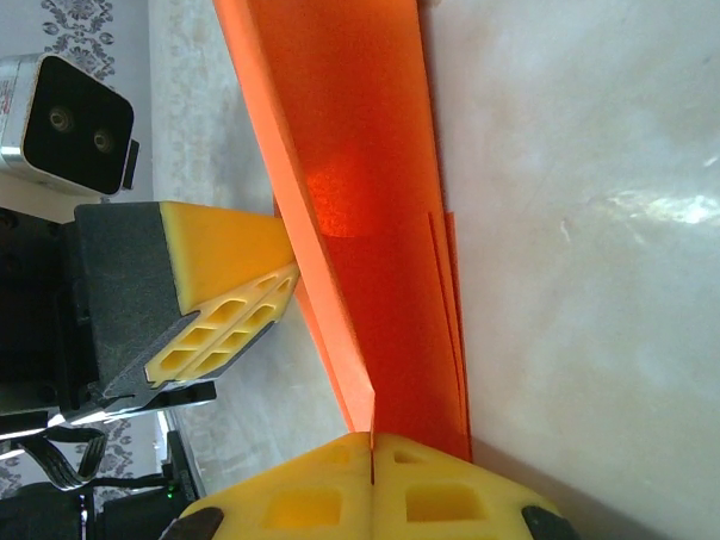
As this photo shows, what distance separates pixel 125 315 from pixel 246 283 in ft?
0.115

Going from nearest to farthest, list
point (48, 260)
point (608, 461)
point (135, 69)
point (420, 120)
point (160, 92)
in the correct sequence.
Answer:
point (608, 461) → point (420, 120) → point (48, 260) → point (160, 92) → point (135, 69)

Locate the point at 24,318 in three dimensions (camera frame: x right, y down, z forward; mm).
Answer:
(-102, 15, 142)

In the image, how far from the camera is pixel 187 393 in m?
0.188

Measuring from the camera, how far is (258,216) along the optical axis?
0.146 m

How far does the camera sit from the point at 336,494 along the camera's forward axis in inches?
2.71

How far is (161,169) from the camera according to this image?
0.481m

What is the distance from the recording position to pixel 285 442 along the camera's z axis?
177 mm

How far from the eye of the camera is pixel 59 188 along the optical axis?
0.591ft

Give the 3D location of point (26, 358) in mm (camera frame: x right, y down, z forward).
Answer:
(-102, 27, 143)

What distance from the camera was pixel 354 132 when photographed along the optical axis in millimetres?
91

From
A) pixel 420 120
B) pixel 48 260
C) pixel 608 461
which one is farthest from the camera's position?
pixel 48 260

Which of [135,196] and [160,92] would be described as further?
[135,196]

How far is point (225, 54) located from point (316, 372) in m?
0.169

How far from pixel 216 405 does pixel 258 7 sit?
0.257m

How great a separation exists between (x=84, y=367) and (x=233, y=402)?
11.2 cm

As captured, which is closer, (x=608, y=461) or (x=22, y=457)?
(x=608, y=461)

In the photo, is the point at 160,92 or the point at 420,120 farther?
the point at 160,92

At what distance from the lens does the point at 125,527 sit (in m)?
0.358

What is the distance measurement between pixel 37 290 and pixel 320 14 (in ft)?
0.407

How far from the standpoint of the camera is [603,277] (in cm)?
6.1

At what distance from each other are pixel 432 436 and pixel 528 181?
0.049m

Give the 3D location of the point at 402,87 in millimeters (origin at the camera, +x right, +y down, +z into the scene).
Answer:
(8, -34, 89)
